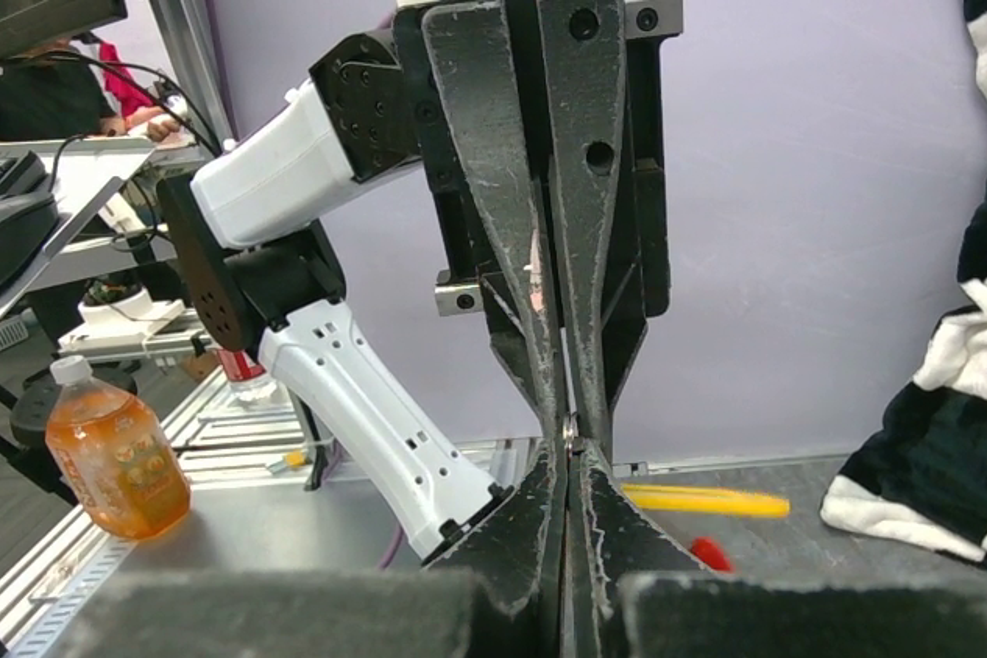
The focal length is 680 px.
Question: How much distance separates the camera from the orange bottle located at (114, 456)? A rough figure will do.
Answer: approximately 26 in

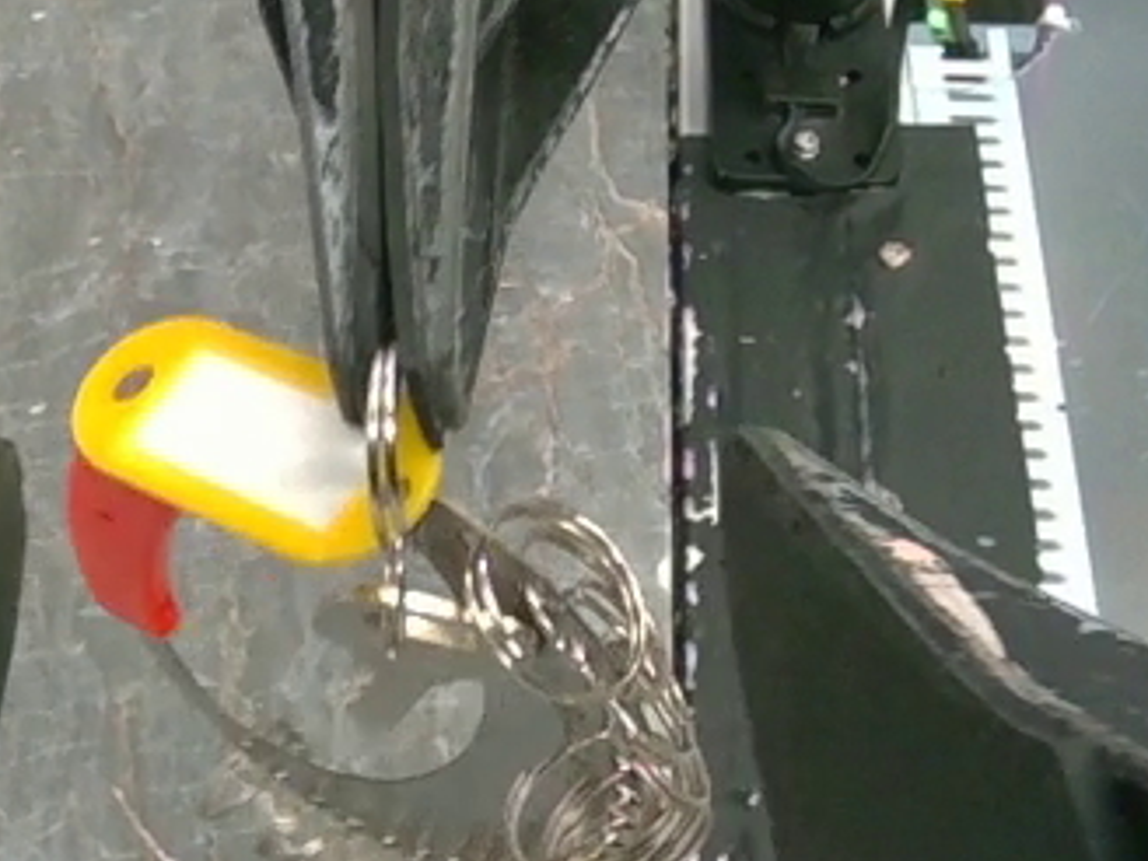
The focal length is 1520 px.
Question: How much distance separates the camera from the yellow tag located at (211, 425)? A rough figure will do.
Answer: approximately 6 in

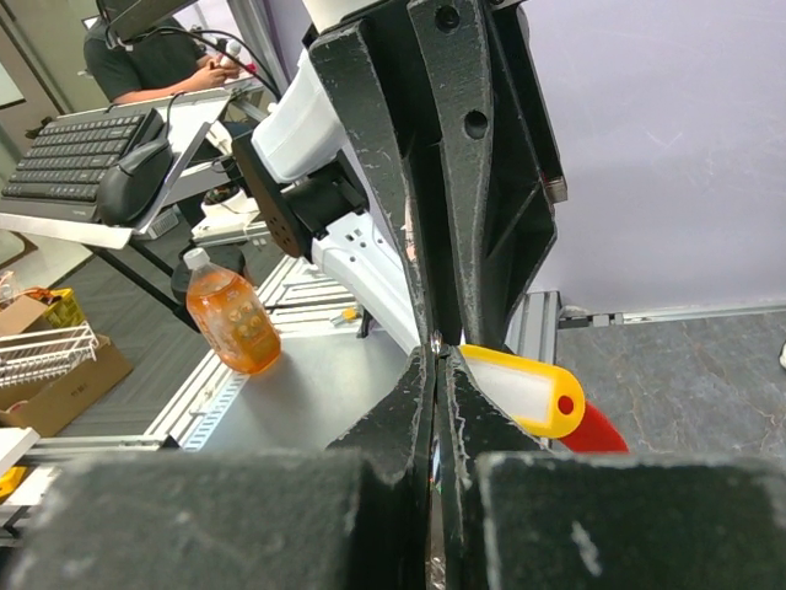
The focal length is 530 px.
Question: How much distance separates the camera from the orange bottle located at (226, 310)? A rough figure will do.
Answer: approximately 29 in

